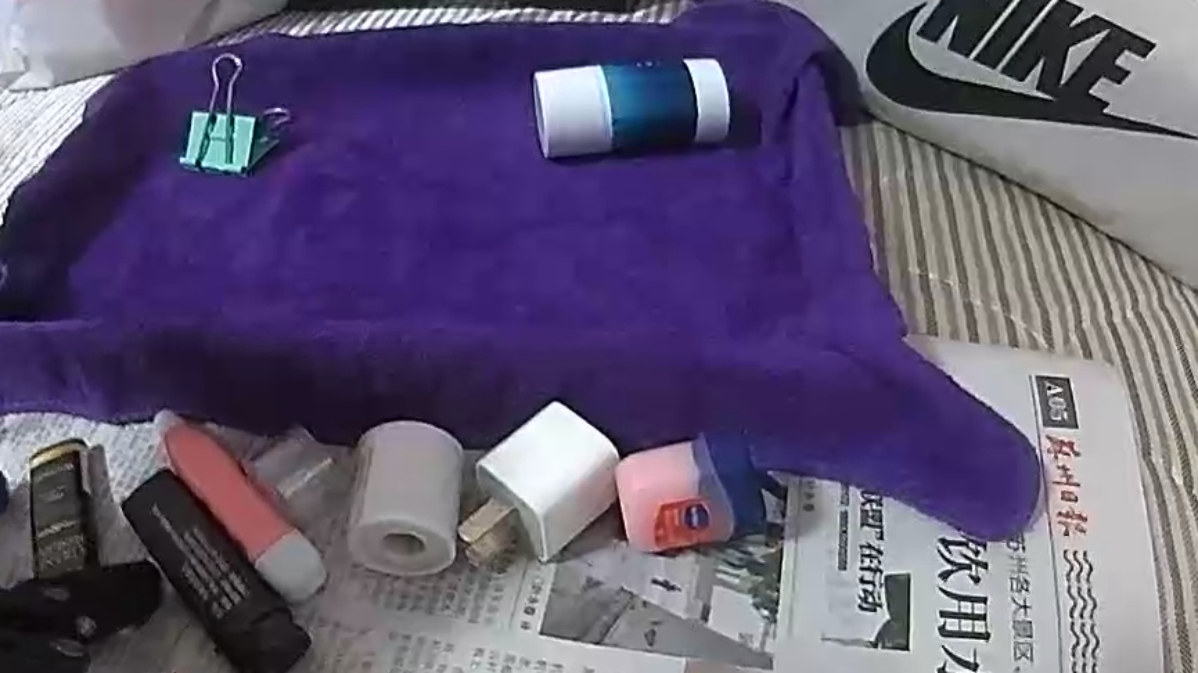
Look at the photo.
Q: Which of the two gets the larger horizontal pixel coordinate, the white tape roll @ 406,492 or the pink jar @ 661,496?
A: The pink jar.
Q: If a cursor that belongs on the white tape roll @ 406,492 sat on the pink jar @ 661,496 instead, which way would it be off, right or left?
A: Right.
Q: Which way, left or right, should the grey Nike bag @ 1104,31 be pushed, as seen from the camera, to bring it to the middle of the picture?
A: Left.
